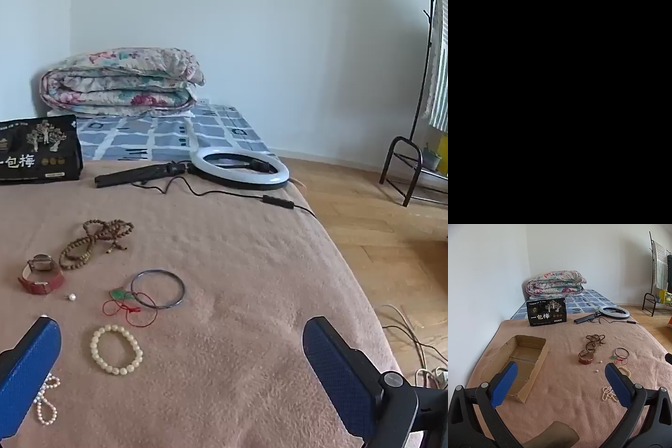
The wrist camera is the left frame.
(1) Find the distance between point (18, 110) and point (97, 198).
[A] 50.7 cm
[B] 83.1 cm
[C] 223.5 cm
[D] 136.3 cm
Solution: [B]
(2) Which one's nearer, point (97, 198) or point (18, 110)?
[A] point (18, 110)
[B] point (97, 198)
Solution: [B]
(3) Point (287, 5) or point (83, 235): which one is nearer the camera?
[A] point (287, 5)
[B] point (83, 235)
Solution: [B]
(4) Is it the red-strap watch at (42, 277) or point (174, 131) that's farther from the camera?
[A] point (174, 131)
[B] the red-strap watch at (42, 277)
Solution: [A]
